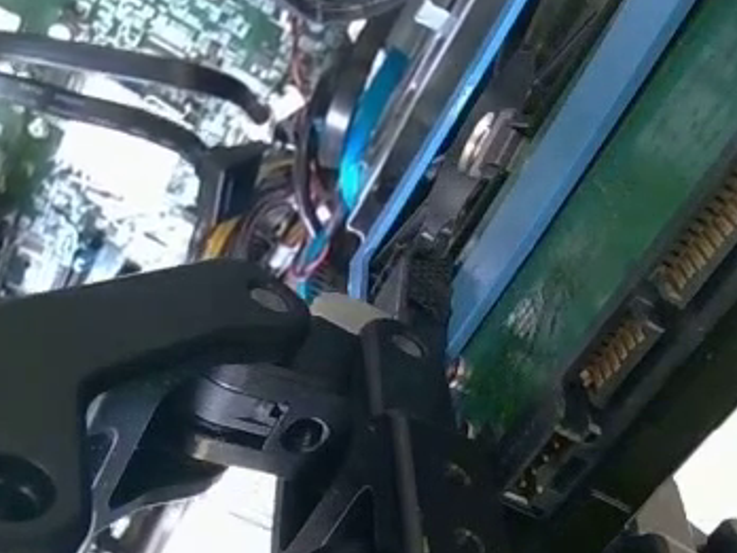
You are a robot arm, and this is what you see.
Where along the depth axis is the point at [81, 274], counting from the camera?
Approx. 39.9 cm.

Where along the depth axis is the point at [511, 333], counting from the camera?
Approx. 12.6 cm.

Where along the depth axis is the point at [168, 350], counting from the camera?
Approx. 9.3 cm.

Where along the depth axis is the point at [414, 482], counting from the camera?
Approx. 8.3 cm.

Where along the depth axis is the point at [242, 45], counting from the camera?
Approx. 35.3 cm.

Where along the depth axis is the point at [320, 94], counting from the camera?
Approx. 28.8 cm.

